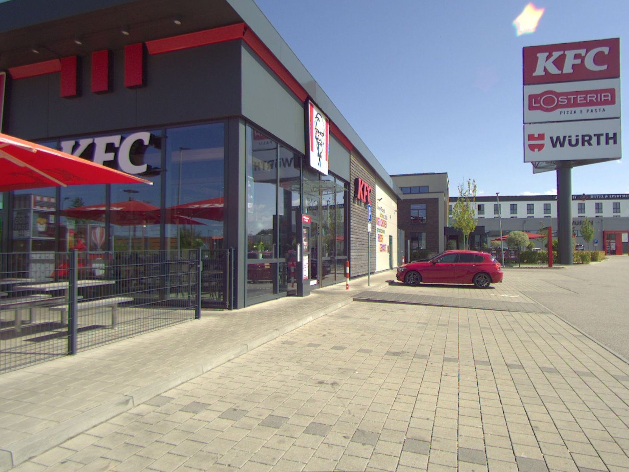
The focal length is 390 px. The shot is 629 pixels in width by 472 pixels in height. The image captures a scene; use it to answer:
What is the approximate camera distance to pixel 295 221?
1087cm

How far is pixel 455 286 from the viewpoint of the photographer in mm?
14699

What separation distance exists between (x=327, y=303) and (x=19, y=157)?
6.37 metres

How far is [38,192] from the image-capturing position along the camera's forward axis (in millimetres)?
17525

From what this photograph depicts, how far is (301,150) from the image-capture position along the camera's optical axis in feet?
38.7

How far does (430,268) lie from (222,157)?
10011 millimetres

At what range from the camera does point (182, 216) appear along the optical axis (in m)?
16.2

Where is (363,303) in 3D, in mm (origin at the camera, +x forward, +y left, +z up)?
(9794, -1244, -1662)

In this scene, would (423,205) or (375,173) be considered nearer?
(375,173)

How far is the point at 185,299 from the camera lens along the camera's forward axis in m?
8.92

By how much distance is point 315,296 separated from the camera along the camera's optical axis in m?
10.1

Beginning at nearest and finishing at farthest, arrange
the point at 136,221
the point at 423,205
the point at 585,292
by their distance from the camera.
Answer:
the point at 585,292
the point at 136,221
the point at 423,205

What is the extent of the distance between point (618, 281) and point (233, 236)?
60.2ft

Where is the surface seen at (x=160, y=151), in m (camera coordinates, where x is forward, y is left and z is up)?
(9.40, 3.62, 1.92)

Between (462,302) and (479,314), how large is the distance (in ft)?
5.75

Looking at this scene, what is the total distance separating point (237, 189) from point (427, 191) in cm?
3405

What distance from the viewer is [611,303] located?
1017cm

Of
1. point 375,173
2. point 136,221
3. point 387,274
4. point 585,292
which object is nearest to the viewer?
point 585,292

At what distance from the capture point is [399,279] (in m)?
17.5

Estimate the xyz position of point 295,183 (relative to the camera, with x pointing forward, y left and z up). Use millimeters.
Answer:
(12823, 598, 1673)

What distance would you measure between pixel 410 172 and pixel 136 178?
40.0 meters

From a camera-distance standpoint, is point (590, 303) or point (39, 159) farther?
point (590, 303)

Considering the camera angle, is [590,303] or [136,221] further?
[136,221]
